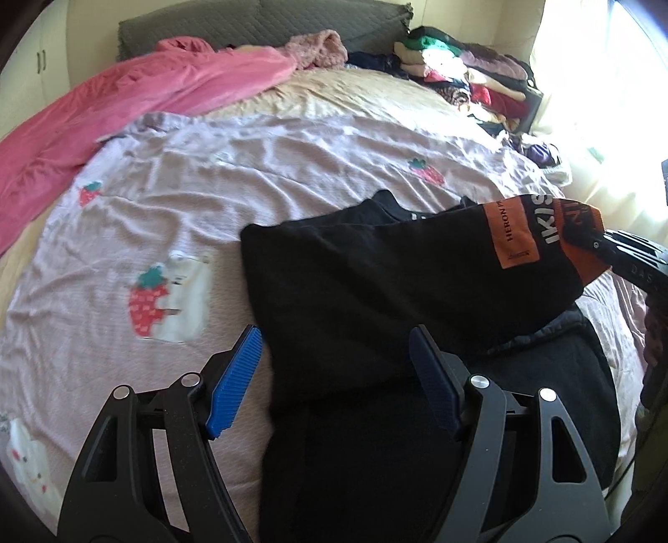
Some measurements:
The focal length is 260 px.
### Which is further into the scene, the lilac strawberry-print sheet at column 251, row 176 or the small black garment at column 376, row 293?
The lilac strawberry-print sheet.

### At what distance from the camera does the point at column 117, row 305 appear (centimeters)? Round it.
Close to 17 centimeters.

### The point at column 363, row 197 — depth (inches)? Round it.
Around 12 inches.

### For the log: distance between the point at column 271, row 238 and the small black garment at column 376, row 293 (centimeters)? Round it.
10 centimeters or so.

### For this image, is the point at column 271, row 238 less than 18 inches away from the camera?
Yes

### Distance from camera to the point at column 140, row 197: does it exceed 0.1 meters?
Yes

